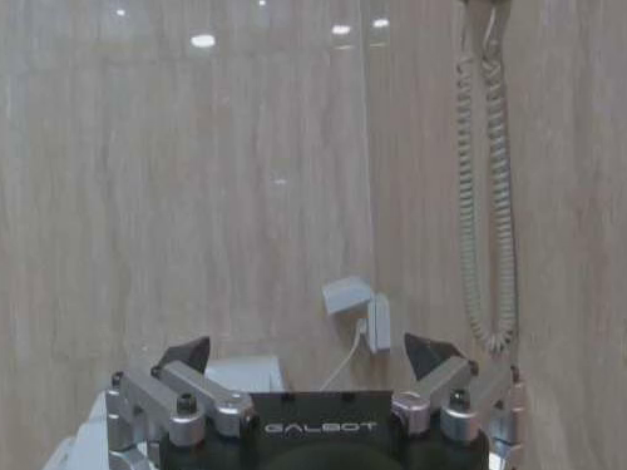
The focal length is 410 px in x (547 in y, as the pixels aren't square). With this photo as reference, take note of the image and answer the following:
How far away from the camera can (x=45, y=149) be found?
3.324 ft

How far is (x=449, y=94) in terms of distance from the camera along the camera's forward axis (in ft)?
1.904

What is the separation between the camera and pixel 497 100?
1.450 feet

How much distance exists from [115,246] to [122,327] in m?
0.165

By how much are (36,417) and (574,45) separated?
1284 millimetres

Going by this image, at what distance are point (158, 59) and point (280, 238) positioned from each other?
0.473 m

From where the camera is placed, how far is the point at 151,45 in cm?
102.2

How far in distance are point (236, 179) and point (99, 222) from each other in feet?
1.217

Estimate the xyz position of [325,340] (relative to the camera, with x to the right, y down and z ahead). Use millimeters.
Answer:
(28, 214, 1105)

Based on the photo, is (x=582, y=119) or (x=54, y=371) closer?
(x=582, y=119)

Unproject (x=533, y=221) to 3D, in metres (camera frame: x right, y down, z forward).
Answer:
(0.215, -0.010, 0.408)

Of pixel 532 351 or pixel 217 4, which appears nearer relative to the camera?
pixel 532 351

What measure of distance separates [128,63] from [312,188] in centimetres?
54.0

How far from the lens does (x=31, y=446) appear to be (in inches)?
41.06

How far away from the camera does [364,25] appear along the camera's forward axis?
3.370 ft

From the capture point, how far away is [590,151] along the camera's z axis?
334 millimetres

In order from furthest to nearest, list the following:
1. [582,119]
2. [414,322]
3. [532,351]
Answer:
[414,322] → [532,351] → [582,119]

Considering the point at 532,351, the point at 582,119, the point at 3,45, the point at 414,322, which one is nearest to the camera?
the point at 582,119

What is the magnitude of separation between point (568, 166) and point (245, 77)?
84.1cm

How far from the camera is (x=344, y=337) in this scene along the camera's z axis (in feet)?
3.639

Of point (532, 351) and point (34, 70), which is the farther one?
point (34, 70)

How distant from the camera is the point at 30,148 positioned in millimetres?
1010

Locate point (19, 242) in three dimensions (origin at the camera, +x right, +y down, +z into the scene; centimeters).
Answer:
(-78.0, 1.5, 102.1)
